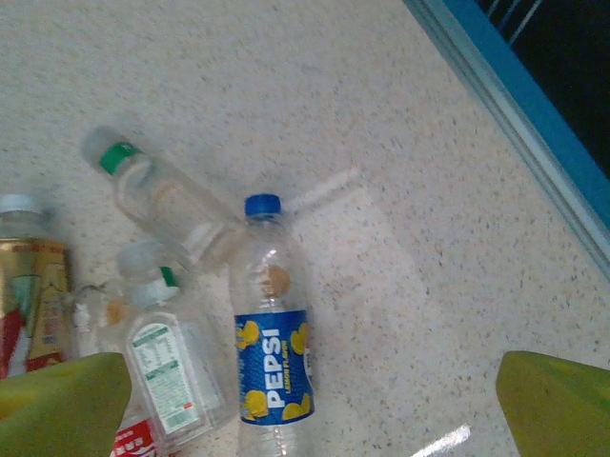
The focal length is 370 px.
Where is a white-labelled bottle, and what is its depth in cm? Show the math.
Location: (168, 205)
Opposite edges: (88, 134), (228, 255)
Size in the image = sqrt((228 - 88)^2 + (255 - 134)^2) = 185 px
Physical size: about 16.4 cm
Distance = focal length * physical size / size in the image = 370 * 16.4 / 185 = 32.8 cm
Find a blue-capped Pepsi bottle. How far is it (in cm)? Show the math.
Location: (268, 270)
Opposite edges: (236, 327), (307, 324)
Size in the image = sqrt((307 - 236)^2 + (327 - 324)^2) = 71 px
Physical size: about 5.3 cm
Distance = focal length * physical size / size in the image = 370 * 5.3 / 71 = 27.6 cm
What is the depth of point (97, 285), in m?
0.348
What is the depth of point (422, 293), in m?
0.318
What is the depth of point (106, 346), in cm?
30.4
